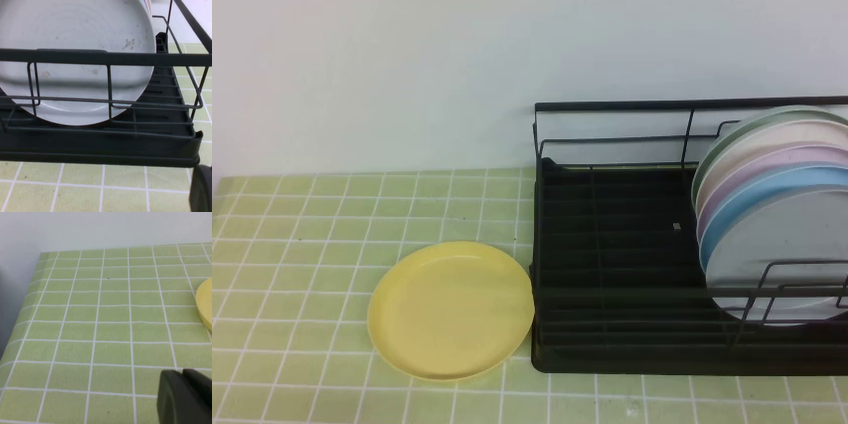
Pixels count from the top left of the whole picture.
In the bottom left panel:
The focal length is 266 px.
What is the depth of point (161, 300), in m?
0.43
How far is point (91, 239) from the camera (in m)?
0.57
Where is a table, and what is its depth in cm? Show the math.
Position in the image: (80, 344)
Edges: (11, 333), (210, 333)
Apparent size = 210 − 11 = 199 px
Physical size ≈ 28.4 cm
Depth = focal length × physical size ÷ apparent size = 266 × 28.4 ÷ 199 = 38.0 cm
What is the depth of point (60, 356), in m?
0.36
